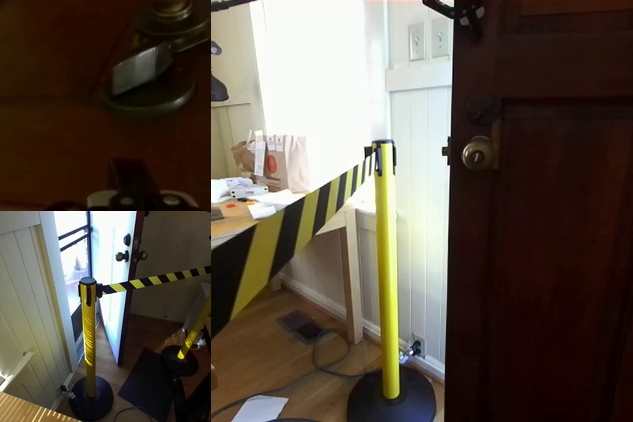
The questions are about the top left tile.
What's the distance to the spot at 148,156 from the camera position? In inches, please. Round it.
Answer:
About 8 in.
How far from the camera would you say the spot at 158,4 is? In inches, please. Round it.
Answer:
Maybe 12 in.
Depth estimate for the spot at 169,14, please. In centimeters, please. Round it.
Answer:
The depth is 30 cm.
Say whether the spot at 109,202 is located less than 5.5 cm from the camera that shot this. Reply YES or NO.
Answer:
NO
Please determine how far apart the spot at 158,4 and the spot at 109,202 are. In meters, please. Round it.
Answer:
It's about 0.21 m.
